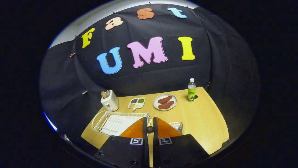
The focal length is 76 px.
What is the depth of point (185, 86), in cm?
83.1
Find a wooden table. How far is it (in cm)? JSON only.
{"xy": [205, 116], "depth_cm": 37.4}
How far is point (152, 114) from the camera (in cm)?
52.8
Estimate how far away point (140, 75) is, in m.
0.78
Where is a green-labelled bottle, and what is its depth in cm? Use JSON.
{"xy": [191, 91], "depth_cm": 48.7}
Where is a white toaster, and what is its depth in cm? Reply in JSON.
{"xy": [109, 102], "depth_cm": 59.6}
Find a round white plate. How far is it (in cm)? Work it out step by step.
Position in the image: (173, 99)
Opposite edges: (152, 103), (177, 100)
Size in pixels = √((177 − 152)² + (103 − 100)²) = 25 px
Physical size ≈ 20.2 cm
Depth = focal length × physical size ÷ size in pixels = 76 × 20.2 ÷ 25 = 61.4 cm
